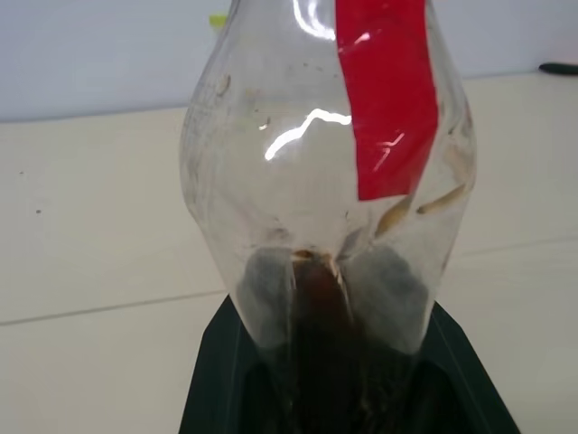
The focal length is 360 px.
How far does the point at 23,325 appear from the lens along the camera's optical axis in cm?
20.4

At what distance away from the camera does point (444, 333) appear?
0.072 m

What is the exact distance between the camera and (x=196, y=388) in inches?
2.37

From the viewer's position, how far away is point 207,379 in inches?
2.42

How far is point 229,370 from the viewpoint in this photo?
0.063 metres

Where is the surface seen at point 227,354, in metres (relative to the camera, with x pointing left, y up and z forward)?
(0.012, -0.025, 0.065)

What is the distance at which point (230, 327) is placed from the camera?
70 millimetres

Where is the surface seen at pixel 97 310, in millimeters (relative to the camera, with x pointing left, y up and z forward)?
(116, -56, 211)

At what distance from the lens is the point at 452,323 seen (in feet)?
0.254

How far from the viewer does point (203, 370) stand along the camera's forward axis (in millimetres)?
63

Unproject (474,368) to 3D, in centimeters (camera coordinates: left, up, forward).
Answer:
(-3.4, -2.8, 6.6)

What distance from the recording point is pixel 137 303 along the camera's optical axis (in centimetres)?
21.3
